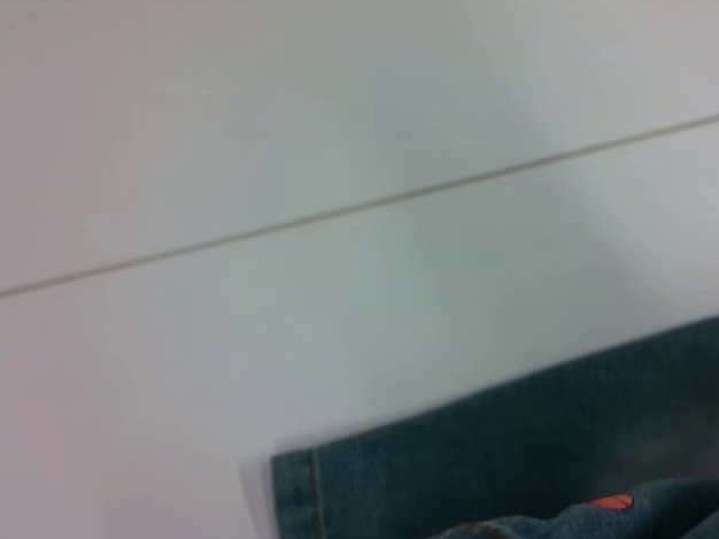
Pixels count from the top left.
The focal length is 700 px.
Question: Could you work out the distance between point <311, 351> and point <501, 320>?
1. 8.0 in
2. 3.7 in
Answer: 2

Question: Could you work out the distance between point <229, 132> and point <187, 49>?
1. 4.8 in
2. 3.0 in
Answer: 2

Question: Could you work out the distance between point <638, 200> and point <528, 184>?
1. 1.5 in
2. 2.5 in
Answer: 2

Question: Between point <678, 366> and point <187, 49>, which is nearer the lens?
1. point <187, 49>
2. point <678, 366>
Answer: 2

